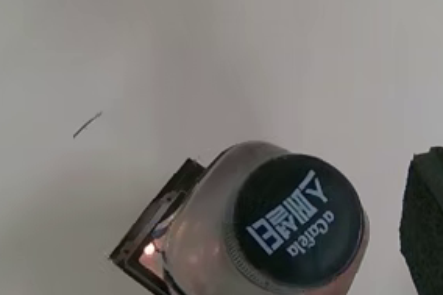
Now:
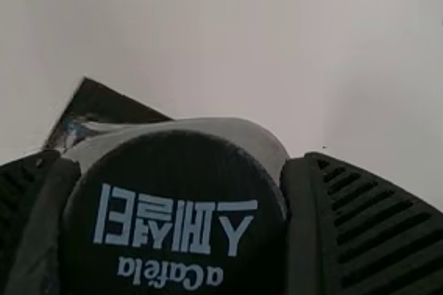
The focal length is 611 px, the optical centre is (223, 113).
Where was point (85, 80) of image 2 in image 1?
[187, 161]
